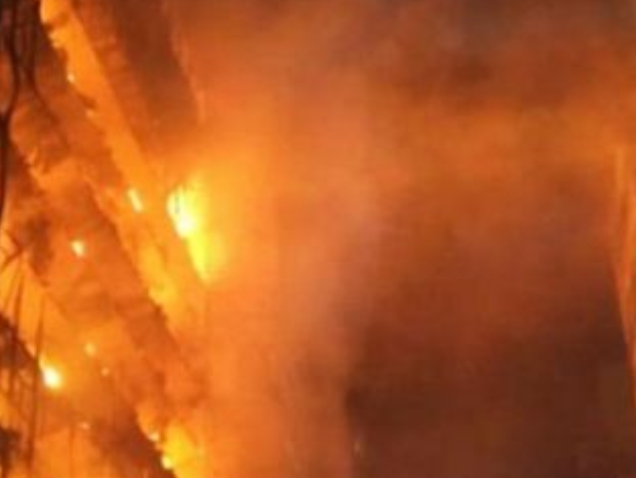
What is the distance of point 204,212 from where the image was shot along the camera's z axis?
4617cm

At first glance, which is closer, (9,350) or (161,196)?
(9,350)

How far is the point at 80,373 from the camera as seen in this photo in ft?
102

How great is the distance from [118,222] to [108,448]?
6624mm

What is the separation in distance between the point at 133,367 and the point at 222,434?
14248 mm

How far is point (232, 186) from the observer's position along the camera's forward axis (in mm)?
48271

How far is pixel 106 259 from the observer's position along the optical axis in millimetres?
32924

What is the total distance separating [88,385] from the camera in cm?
3151

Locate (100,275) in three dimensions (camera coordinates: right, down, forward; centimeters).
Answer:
(-548, 92, 3271)

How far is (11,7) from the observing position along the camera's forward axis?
2956 centimetres

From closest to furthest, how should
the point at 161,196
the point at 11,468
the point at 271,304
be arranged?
the point at 11,468, the point at 161,196, the point at 271,304

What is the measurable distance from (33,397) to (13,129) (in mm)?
6197

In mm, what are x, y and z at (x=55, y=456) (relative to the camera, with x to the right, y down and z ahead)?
(-6009, 4981, 29526)

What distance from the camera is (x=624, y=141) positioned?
1956 inches

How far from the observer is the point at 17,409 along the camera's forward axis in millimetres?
26866

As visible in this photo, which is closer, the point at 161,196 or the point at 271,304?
the point at 161,196

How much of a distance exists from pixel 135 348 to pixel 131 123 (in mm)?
7286

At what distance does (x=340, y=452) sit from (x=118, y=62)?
134ft

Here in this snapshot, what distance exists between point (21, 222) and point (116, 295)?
5.47 meters

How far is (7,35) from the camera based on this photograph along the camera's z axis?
2907 centimetres

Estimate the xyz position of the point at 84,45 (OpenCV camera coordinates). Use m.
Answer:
(-6.39, -5.26, 35.76)

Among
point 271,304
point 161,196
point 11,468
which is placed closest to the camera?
point 11,468
